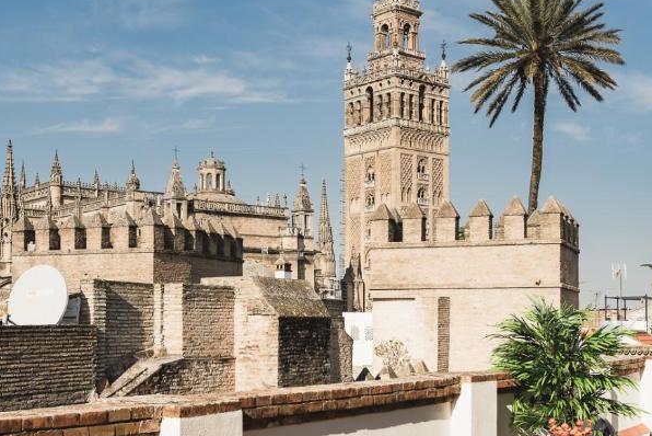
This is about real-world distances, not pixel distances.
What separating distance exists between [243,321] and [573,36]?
1469 centimetres

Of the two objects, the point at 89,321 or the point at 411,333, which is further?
the point at 411,333

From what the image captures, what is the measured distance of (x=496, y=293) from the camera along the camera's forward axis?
2239 cm

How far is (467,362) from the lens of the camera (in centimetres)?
2271

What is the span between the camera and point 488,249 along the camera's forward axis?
22395mm

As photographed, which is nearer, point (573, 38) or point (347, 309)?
point (573, 38)

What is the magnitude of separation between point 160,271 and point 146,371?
226 inches

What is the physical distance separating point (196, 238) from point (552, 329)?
17.4m

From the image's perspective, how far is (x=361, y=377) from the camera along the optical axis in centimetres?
2816

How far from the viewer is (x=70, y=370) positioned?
45.8ft

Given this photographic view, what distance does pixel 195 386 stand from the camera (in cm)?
1838

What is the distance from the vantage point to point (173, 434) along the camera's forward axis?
163 inches

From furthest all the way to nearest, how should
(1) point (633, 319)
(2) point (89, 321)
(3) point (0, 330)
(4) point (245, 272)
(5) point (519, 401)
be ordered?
(1) point (633, 319) > (4) point (245, 272) > (2) point (89, 321) > (3) point (0, 330) > (5) point (519, 401)

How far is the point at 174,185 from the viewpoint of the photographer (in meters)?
56.4

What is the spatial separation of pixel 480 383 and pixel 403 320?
16.3 m

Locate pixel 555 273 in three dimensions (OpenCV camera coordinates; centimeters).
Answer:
(537, 131, 2184)

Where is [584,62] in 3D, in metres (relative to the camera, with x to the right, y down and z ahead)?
(7.61, -4.53, 27.88)

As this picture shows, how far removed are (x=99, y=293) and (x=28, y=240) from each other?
25.5 ft

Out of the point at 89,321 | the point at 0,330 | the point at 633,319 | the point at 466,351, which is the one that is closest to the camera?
the point at 0,330

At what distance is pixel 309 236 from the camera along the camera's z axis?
72.0 meters

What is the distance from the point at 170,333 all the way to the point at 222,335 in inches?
45.6

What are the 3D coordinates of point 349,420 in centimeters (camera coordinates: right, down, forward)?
(15, 125, 563)

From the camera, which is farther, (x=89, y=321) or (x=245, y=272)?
(x=245, y=272)
